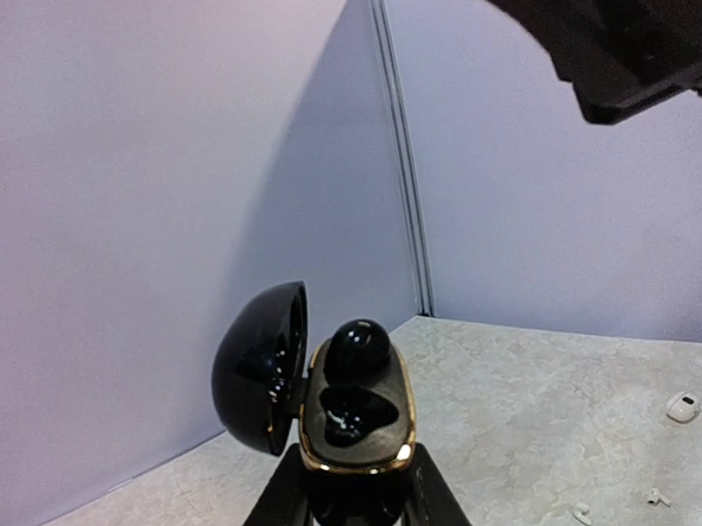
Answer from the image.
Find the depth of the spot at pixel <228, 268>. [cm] 64.8 centimetres
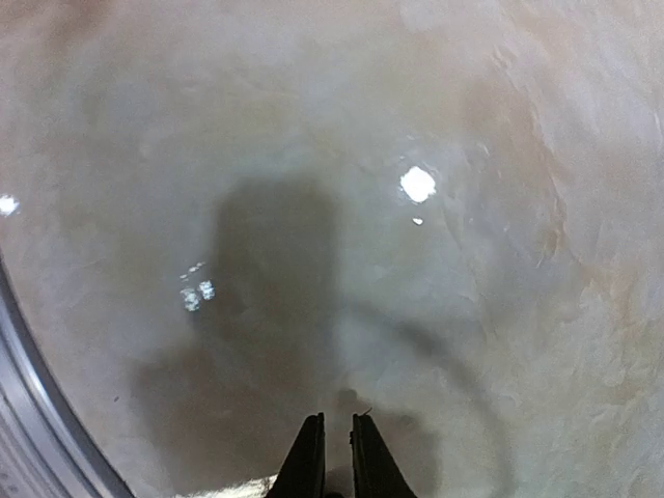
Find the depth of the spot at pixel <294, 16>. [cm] 10.0 centimetres
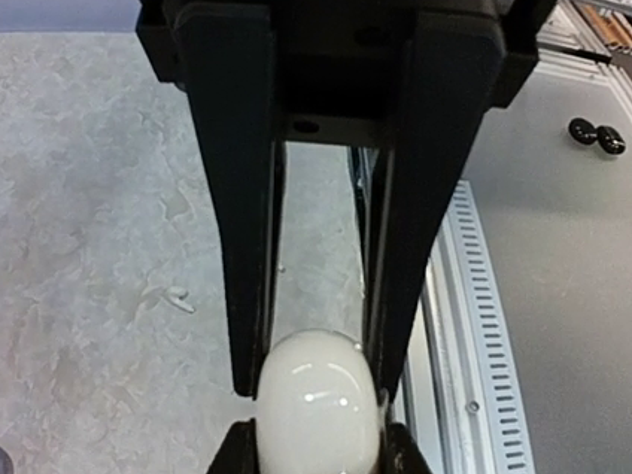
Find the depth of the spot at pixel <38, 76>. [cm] 61.3 centimetres
